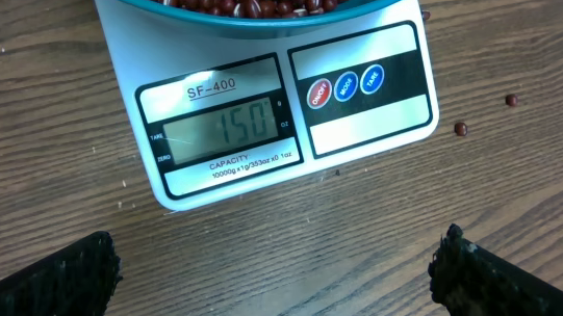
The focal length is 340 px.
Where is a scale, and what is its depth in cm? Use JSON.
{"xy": [255, 111], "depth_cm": 16.3}
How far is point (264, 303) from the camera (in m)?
0.181
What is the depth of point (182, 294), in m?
0.175
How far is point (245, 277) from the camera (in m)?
0.180
